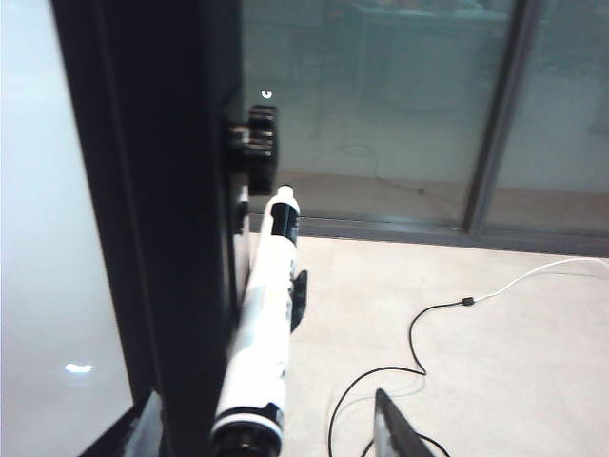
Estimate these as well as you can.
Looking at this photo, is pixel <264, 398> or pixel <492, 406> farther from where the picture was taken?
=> Pixel <492, 406>
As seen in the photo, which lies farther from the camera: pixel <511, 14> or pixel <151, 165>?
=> Pixel <511, 14>
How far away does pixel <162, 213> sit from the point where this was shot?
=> 9.8 cm
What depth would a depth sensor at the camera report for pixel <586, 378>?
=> 120.9 cm
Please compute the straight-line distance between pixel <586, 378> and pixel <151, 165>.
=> 144.4 cm
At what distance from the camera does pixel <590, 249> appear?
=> 176.4 cm
